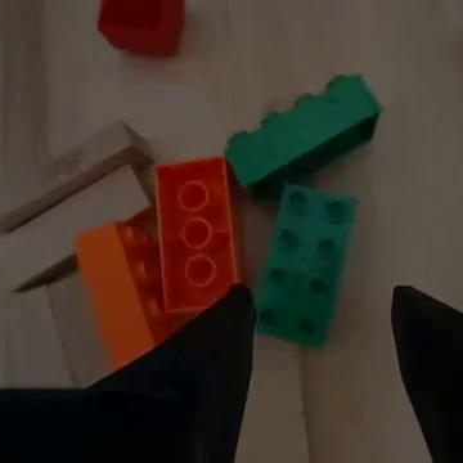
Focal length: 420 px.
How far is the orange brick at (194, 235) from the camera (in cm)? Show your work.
Actual span ≈ 3.2 cm
Edges: (159, 240), (233, 231)
Span in pixels = sqrt((233 - 159)^2 + (240 - 231)^2) = 75 px
Depth = focal length * actual span / span in pixels = 420 * 3.2 / 75 = 17.9 cm
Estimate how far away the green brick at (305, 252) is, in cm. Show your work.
Actual span ≈ 6.3 cm
Edges: (286, 340), (319, 190)
Span in pixels = sqrt((319 - 286)^2 + (340 - 190)^2) = 154 px
Depth = focal length * actual span / span in pixels = 420 * 6.3 / 154 = 17.2 cm
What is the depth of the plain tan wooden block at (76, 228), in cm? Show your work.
Actual span ≈ 7.4 cm
Edges: (1, 270), (143, 191)
Span in pixels = sqrt((143 - 1)^2 + (270 - 191)^2) = 162 px
Depth = focal length * actual span / span in pixels = 420 * 7.4 / 162 = 19.2 cm
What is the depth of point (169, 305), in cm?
17.0
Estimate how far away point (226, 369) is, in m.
0.075
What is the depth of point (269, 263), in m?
0.172
